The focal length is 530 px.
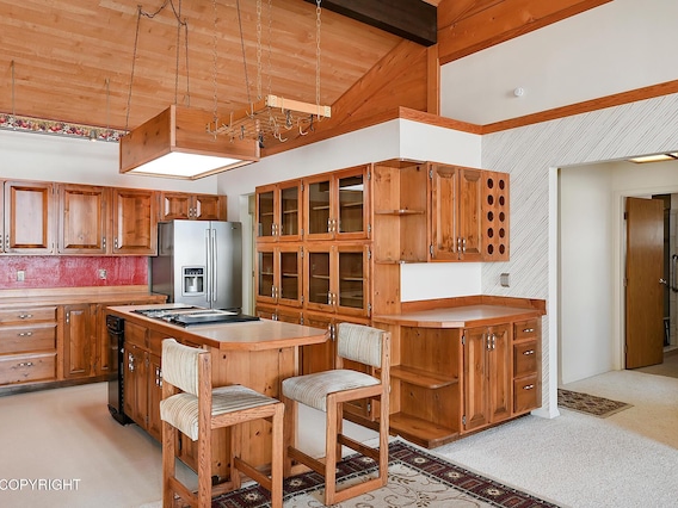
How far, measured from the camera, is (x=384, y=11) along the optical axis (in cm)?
506

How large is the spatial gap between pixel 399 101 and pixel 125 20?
284cm

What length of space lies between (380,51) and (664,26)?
2881 mm

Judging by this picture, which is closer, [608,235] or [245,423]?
[245,423]

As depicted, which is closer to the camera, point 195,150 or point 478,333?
point 195,150

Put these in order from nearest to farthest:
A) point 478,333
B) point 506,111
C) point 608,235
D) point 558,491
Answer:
1. point 558,491
2. point 478,333
3. point 506,111
4. point 608,235

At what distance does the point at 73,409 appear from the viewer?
4.64 meters

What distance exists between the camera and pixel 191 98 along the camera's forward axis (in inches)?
233

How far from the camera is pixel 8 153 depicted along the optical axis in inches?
218

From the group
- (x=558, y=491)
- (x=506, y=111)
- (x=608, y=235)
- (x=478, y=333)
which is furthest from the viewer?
(x=608, y=235)

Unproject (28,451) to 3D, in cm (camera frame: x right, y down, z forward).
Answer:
(-215, 136, 365)

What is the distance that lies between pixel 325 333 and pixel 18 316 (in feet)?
12.2

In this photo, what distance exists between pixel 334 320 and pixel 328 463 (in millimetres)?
1861

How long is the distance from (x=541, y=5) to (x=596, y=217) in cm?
254

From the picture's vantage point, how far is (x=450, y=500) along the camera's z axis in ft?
9.63

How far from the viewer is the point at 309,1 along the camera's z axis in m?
4.57

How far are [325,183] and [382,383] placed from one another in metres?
2.23

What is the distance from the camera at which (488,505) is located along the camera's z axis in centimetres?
289

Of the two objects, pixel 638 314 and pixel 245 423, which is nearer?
pixel 245 423

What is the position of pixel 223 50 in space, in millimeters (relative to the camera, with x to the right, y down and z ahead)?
(-1158, -2044, 5340)

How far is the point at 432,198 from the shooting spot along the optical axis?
4214 millimetres

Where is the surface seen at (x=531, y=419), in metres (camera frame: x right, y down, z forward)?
(1.60, 1.37, 4.44)

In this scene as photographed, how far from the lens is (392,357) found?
4.29 m
